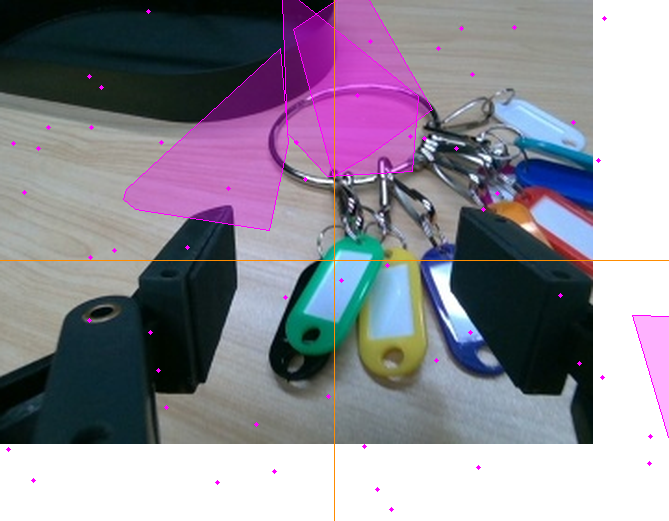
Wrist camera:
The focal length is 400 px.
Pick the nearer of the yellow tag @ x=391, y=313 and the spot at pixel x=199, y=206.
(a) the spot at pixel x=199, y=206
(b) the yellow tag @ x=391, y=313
b
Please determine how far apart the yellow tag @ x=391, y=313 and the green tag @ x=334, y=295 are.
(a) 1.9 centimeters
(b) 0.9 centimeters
a
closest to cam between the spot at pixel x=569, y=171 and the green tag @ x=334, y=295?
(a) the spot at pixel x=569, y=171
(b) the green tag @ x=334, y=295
b
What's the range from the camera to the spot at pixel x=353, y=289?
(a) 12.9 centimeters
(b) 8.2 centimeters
a
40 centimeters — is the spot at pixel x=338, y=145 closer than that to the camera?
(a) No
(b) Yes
b
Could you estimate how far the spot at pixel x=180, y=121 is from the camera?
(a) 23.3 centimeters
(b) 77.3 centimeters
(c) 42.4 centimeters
a
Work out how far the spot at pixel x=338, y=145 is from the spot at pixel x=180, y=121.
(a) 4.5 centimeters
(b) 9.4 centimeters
b
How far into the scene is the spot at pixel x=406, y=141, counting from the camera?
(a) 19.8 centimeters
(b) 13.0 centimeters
a
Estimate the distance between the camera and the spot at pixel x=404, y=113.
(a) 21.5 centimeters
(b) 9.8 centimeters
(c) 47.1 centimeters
a
